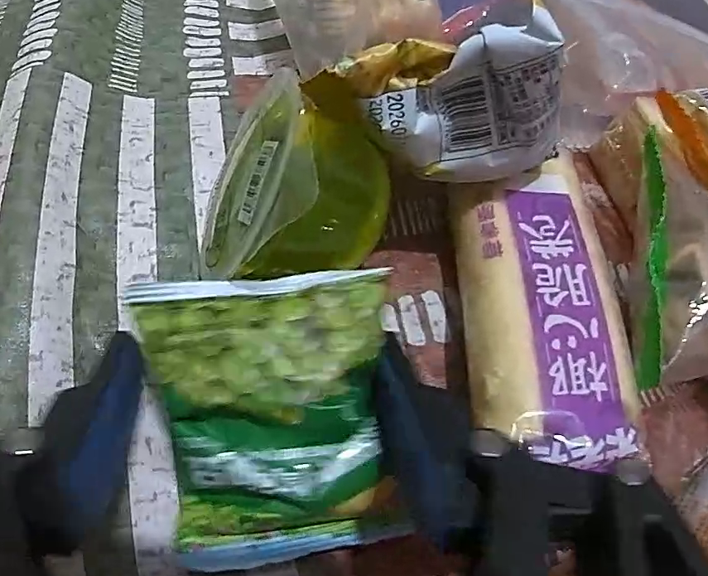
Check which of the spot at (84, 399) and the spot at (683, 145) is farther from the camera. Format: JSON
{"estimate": "spot at (683, 145)"}

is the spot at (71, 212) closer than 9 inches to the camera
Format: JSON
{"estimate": true}

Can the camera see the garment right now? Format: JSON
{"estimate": false}

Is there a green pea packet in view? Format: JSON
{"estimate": true}

